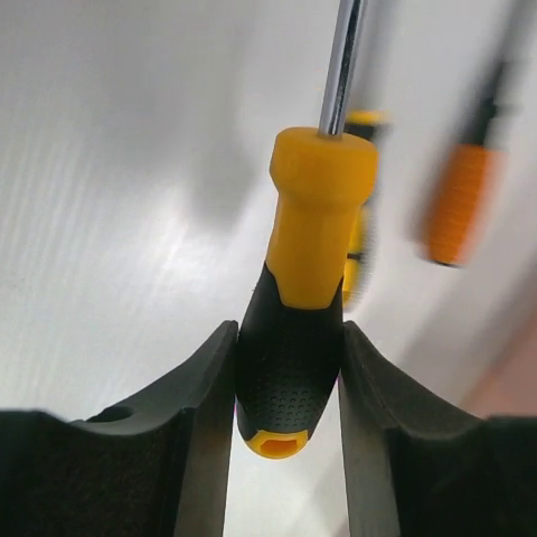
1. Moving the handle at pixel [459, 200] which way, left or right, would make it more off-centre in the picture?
Right
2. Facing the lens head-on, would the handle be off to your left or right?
Left
